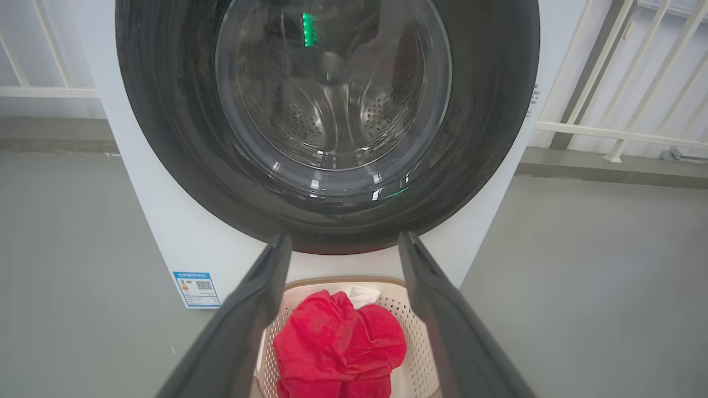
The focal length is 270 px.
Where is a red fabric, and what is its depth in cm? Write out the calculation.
Pixel: (340, 347)
Endpoints: (273, 344), (406, 344)
Span in the image = 406 - 273 = 133 px
Physical span: about 22.9 cm
Distance from the camera = focal length * physical span / span in the image = 270 * 22.9 / 133 = 46.5 cm
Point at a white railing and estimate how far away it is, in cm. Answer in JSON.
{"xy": [633, 131], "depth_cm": 141.0}
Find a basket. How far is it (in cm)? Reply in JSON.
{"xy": [414, 376], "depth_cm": 46.1}
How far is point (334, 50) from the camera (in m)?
0.337
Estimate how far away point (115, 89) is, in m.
0.318
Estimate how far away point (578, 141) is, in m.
1.553
